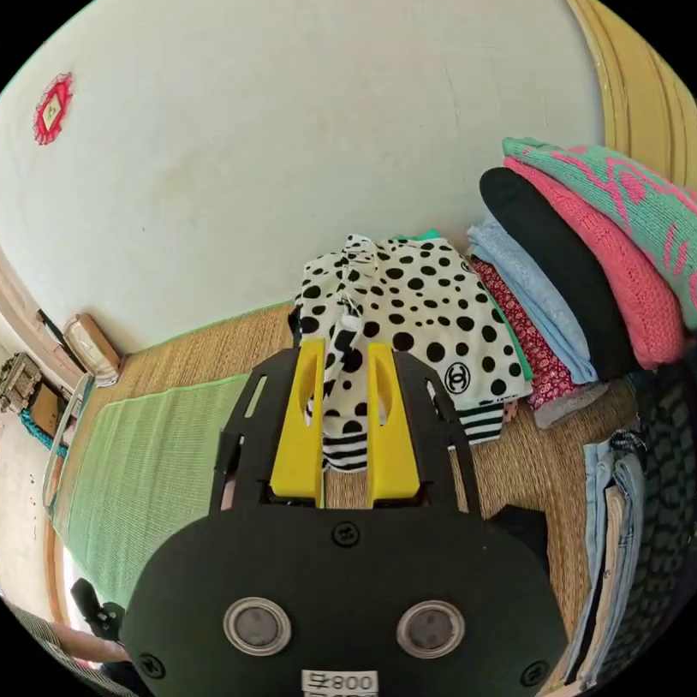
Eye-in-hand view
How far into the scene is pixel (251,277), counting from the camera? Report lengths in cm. 68
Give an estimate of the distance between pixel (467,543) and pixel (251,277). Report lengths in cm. 76
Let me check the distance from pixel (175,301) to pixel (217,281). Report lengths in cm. 21
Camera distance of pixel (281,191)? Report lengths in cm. 48
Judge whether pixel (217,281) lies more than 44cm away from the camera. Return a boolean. True
